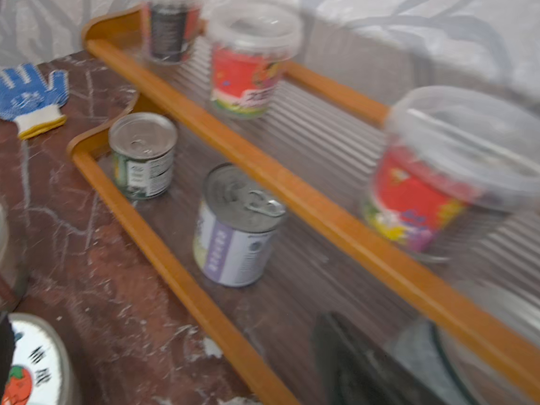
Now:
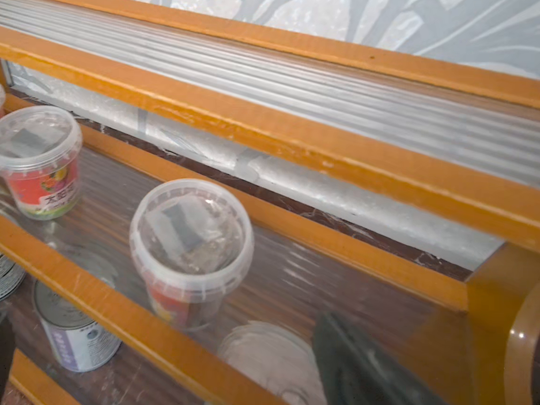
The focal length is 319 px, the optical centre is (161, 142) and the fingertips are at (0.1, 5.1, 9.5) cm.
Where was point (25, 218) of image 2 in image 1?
[216, 112]
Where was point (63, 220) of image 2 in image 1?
[247, 126]
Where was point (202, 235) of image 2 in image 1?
[491, 147]
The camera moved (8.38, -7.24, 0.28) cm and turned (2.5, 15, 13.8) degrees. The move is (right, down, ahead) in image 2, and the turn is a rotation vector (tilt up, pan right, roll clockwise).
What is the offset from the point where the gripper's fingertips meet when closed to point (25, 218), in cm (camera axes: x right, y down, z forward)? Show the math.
Same point in image 1: (216, 112)
Lens distortion: small
With the camera's turn undone = (216, 112) rotated by (-2.5, -15, -13.8) degrees = (126, 124)
Disparity in x = 126 - 25 = 101 px
Pixels from centre = 126 - 161 = -35 px
Depth = (focal length * move right - pixels from centre * move ahead) / disparity = (319 * 8.38 - (-35) * 0.28) / 101 = (2673.22 - (-9.8)) / 101 = 2683.02 / 101 = 26.6 cm
Right of the camera: about -11.3 cm
Down from the camera: about 5.9 cm
Offset = (right, down, depth) - fingertips = (-11.3, 5.9, 26.6) - (0.1, 5.1, 9.5) = (-11.4, 0.8, 17.1) cm
Would closing now pinch that exact spot? no
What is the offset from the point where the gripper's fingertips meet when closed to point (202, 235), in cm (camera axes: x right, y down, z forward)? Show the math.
Same point in image 1: (491, 147)
Lens distortion: small
With the camera's turn undone = (491, 147) rotated by (-2.5, -15, -13.8) degrees = (348, 104)
Disparity in x = 348 - 202 = 146 px
Pixels from centre = 348 - 161 = 187 px
Depth = (focal length * move right - pixels from centre * move ahead) / disparity = (319 * 8.38 - 187 * 0.28) / 146 = (2673.22 - 52.36) / 146 = 2620.86 / 146 = 18.0 cm
Right of the camera: about 2.3 cm
Down from the camera: about 4.9 cm
Offset = (right, down, depth) - fingertips = (2.3, 4.9, 18.0) - (0.1, 5.1, 9.5) = (2.2, -0.2, 8.5) cm
Would closing now pinch that exact spot? no
